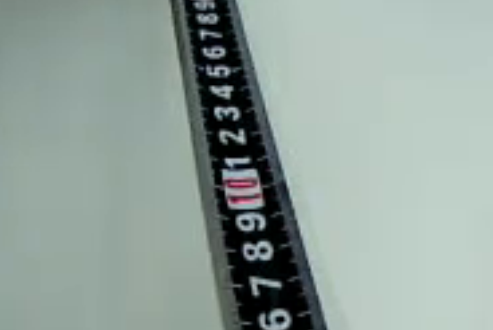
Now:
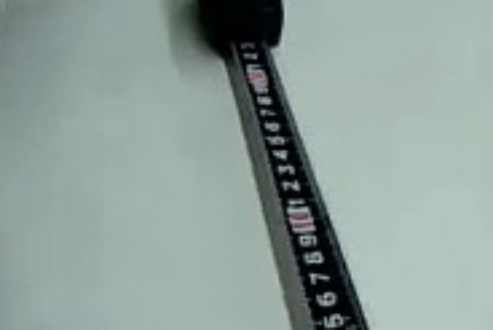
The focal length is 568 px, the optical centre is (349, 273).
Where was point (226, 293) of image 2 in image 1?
[148, 325]
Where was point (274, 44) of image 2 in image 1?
out of view
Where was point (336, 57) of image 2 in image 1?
out of view
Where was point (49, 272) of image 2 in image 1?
out of view
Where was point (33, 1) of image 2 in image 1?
out of view
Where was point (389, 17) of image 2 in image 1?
out of view
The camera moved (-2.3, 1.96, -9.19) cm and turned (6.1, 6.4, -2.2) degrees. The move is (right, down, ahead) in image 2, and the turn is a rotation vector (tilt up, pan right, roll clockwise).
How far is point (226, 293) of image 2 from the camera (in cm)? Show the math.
Match in image 1: (148, 325)
Lens distortion: too large to triangulate
Depth ≈ 23.8 cm
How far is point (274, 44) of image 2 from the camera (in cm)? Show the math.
Match in image 1: out of view, so can't triangulate
Depth ≈ 31.4 cm
